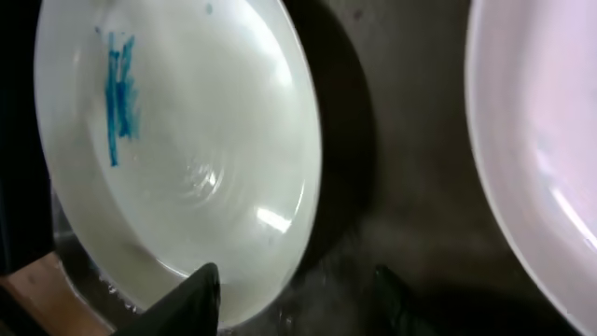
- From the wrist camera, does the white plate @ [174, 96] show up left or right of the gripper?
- Left.
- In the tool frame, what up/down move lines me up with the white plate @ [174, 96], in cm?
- Up: 4.0 cm.
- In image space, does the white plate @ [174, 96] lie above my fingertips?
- Yes.
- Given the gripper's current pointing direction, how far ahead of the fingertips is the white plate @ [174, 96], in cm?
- 8.2 cm.
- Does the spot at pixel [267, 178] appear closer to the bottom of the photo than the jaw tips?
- No.
